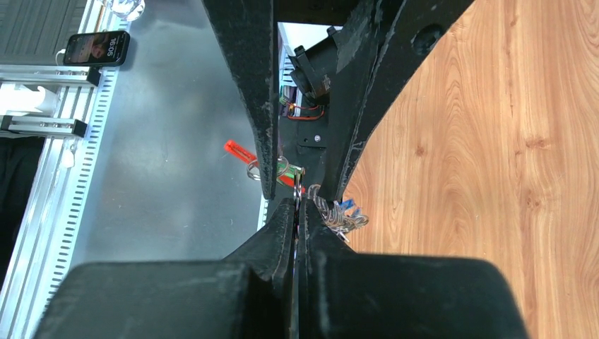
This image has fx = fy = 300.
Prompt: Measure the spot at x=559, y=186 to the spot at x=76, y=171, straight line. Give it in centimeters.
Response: 81.7 centimeters

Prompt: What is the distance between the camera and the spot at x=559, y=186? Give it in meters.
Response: 0.434 meters

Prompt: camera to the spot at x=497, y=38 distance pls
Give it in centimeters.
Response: 49.8 centimeters

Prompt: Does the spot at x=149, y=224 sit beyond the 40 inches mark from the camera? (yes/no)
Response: no

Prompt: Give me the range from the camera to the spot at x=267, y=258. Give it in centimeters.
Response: 7.6 centimeters

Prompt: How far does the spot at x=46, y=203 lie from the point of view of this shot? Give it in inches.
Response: 22.6 inches

